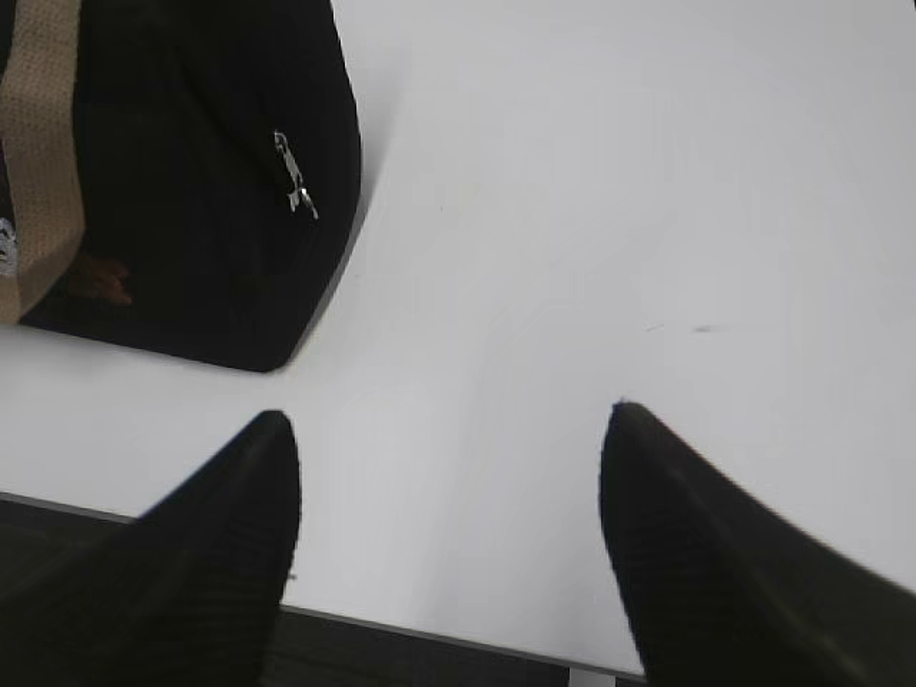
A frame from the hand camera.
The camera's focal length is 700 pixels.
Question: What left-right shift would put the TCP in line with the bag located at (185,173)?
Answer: 10.4 cm left or so.

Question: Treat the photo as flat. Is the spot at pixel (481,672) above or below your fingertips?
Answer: In the photo, the spot at pixel (481,672) is below the fingertips.

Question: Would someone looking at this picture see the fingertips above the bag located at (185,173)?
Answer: No.

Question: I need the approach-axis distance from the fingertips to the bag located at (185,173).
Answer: That'd be 18.3 cm.

